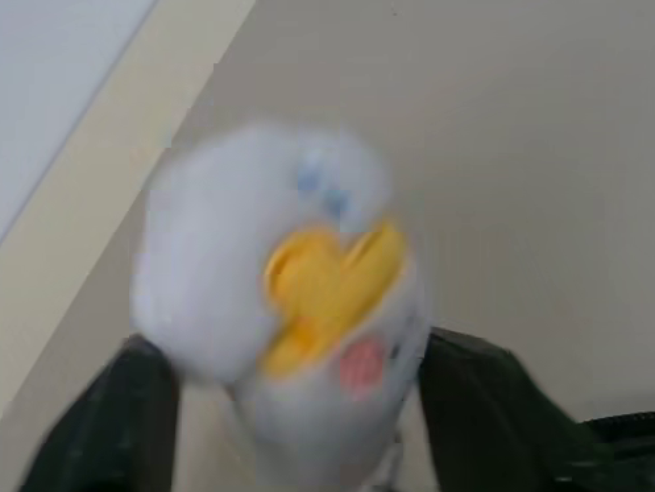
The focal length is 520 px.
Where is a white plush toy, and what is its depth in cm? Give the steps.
Location: (277, 288)
Edges: (203, 379), (383, 215)
Apparent size = √((383 - 203)² + (379 - 215)²) = 244 px
Physical size ≈ 4.2 cm
Depth = focal length × physical size / apparent size = 520 × 4.2 / 244 = 9.0 cm
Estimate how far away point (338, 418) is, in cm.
8.2
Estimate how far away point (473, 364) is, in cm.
8.0
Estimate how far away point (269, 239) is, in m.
0.084
